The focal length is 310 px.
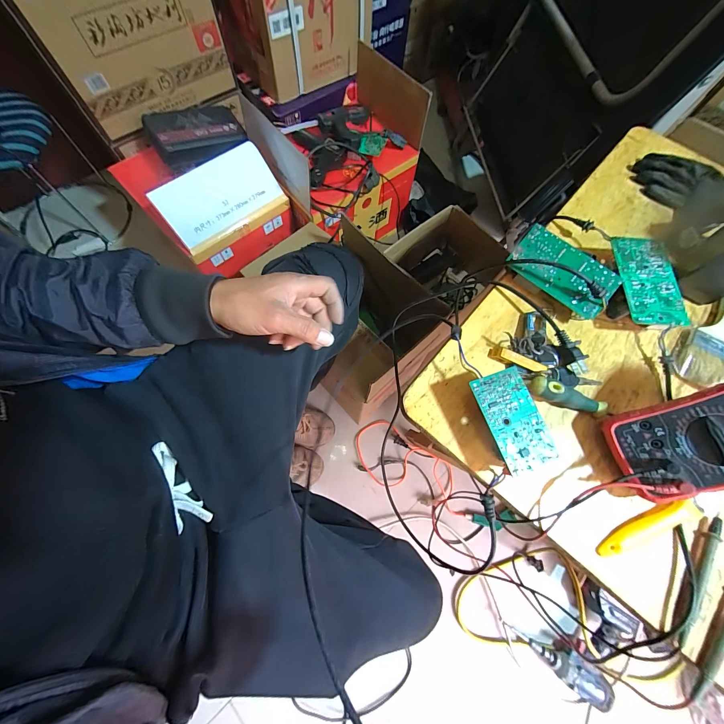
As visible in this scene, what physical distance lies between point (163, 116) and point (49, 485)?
33.71 inches

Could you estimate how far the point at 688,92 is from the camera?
1.632 feet

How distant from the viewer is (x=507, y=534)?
0.798 meters

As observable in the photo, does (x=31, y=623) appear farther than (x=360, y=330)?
No

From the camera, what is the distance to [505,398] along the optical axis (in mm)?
316

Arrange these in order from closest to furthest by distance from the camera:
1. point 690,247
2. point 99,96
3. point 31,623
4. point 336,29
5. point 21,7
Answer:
point 31,623 → point 690,247 → point 21,7 → point 99,96 → point 336,29

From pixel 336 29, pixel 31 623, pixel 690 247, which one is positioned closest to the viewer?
pixel 31 623

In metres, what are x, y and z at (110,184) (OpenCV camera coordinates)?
(-0.864, -0.611, 1.067)

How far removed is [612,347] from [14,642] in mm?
595

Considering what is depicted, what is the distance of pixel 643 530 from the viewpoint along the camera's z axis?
1.019ft

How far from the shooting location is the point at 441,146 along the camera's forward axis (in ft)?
4.008

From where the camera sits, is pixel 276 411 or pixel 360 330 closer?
pixel 276 411

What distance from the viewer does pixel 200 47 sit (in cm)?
73.0

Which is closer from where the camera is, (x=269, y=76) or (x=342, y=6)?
(x=342, y=6)

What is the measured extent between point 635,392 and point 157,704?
62.3cm

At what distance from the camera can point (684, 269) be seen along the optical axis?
1.328 ft

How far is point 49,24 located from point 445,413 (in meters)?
0.982

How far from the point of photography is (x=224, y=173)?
71.3 centimetres

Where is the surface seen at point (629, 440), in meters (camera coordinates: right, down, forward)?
(0.270, 0.079, 0.314)

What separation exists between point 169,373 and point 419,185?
43.30 inches

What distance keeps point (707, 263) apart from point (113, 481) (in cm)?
69.1

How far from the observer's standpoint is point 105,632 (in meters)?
0.260

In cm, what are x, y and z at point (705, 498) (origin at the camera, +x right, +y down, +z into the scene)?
(34.7, 13.8, 31.4)
